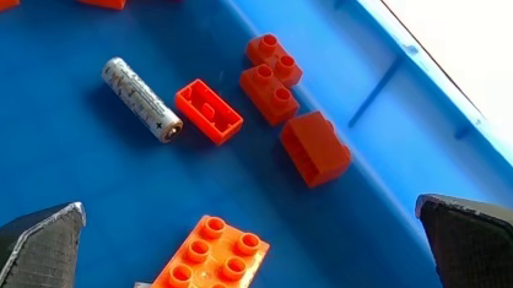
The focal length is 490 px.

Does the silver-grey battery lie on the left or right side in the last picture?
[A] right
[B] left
B
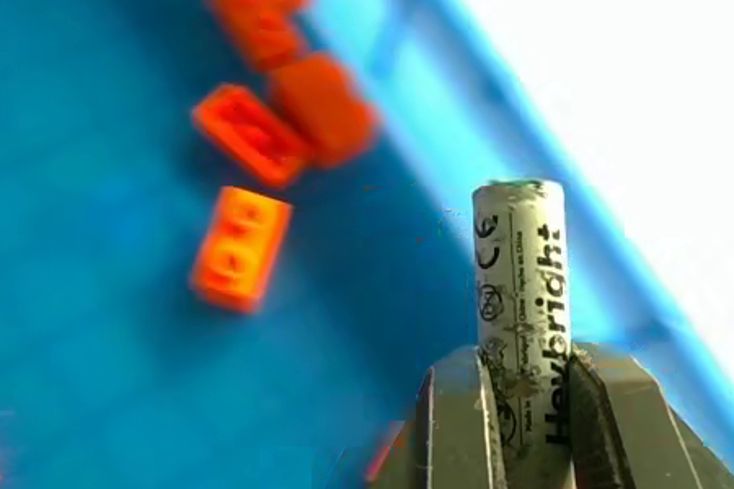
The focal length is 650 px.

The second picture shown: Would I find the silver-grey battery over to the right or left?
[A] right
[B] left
A
